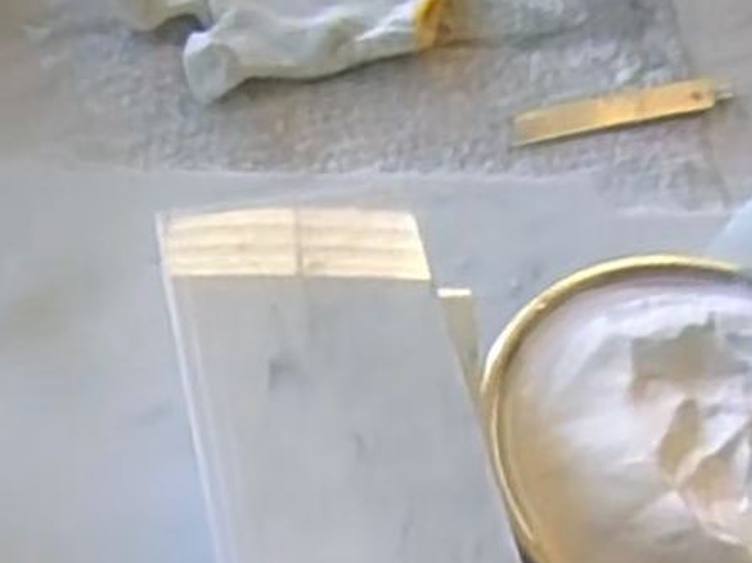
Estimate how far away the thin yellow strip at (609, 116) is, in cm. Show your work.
Endpoints: (512, 130), (729, 89)
Actual size ≈ 9.4 cm
Size in pixels = √((729 − 512)² + (130 − 89)²) = 221 px
Focal length ≈ 1330 px
Distance from the camera = focal length × actual size / size in pixels = 1330 × 9.4 / 221 = 56.6 cm
